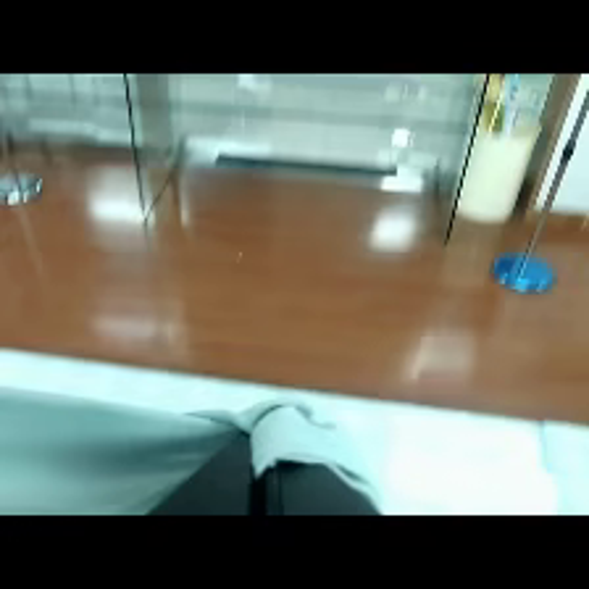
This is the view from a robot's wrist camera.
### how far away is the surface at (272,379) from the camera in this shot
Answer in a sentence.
As far as I can tell, the surface at (272,379) is 94.5 centimeters from the camera.

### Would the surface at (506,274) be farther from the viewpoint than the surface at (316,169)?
No

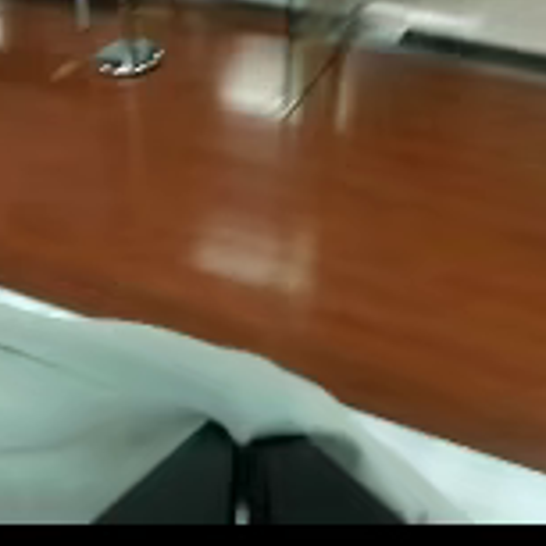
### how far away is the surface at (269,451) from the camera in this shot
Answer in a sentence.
As far as I can tell, the surface at (269,451) is 16.5 centimeters from the camera.

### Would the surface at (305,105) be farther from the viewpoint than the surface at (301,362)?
Yes

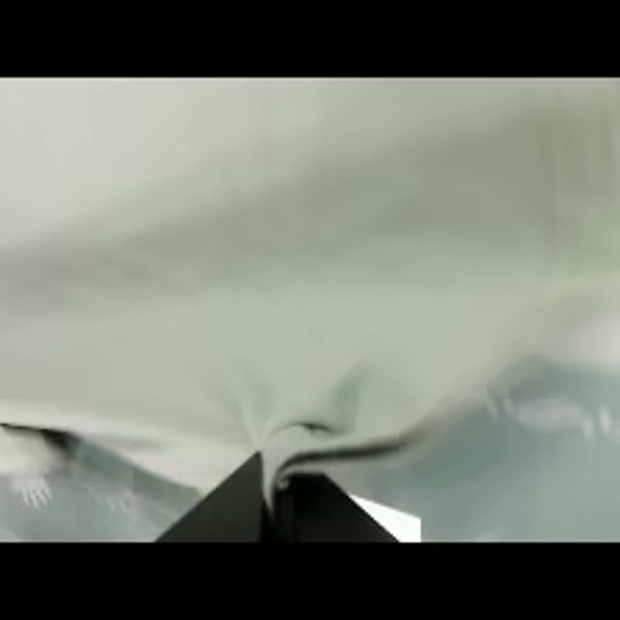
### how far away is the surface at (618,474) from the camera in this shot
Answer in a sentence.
As far as I can tell, the surface at (618,474) is 24.0 centimeters from the camera.

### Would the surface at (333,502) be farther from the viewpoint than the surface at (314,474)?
No

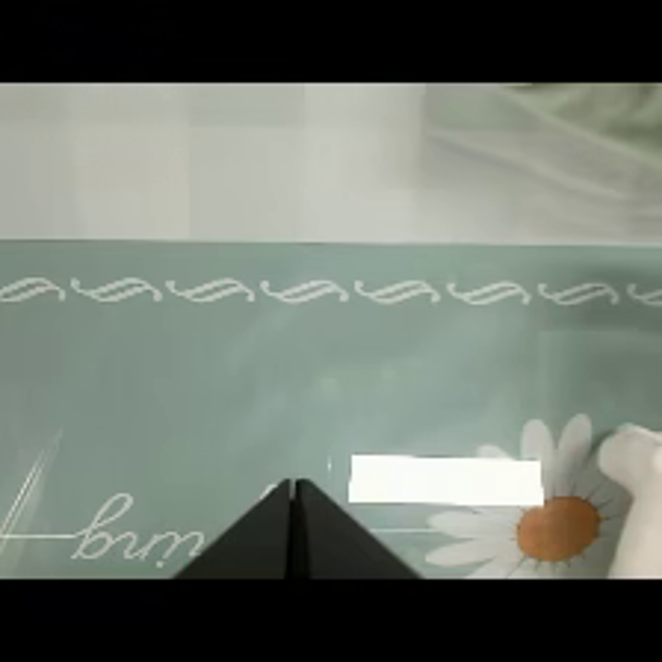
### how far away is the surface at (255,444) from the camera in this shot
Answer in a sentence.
As far as I can tell, the surface at (255,444) is 30.3 centimeters from the camera.

